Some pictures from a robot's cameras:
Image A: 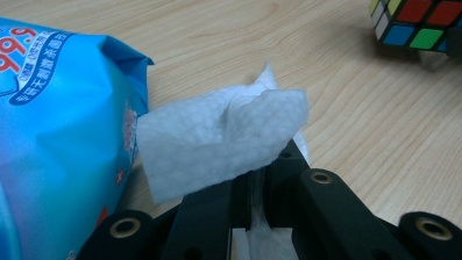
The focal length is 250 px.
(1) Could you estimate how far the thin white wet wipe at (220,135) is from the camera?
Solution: Approximately 3.5 in.
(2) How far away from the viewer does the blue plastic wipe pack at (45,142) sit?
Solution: Approximately 3.0 in.
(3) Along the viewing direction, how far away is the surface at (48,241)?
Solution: Approximately 2.8 in.
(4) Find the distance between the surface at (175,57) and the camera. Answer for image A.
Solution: Approximately 7.4 in.
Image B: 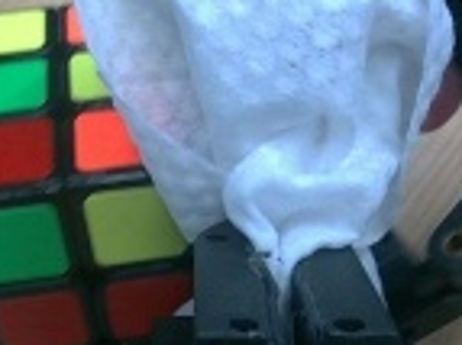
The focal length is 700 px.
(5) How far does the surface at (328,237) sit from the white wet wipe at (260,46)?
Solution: Approximately 1.1 in.
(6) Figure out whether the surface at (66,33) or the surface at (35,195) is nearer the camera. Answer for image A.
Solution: The surface at (35,195).
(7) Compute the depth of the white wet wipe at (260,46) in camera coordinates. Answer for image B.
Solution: Approximately 3.7 in.
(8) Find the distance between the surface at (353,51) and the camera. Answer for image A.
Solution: Approximately 8.2 in.
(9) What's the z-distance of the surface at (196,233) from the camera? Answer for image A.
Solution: Approximately 2.1 in.
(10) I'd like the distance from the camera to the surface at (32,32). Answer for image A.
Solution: Approximately 3.6 in.
